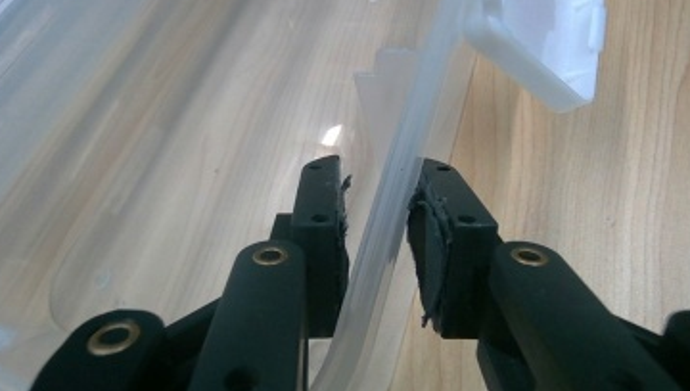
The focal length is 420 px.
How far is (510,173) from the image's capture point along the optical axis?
187 millimetres

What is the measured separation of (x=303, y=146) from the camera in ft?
0.716

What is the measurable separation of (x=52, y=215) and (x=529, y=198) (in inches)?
9.81

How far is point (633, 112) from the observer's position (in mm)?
189

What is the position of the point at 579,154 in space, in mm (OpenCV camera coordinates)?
(105, -18, 185)

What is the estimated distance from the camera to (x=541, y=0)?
0.139m

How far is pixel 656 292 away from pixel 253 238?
0.166 m

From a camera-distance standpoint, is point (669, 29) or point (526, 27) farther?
point (669, 29)

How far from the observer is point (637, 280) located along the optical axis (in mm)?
156

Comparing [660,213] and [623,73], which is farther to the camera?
[623,73]

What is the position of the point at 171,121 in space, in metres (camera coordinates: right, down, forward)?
(-0.102, -0.044, 0.246)

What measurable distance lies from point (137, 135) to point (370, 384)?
19.3cm

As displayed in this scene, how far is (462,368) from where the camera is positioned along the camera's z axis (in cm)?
15.4

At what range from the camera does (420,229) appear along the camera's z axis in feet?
0.315

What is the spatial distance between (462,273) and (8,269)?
9.71 inches

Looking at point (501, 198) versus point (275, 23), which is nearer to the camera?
point (501, 198)

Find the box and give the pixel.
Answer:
[397, 131]

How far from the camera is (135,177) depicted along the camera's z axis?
0.232 meters
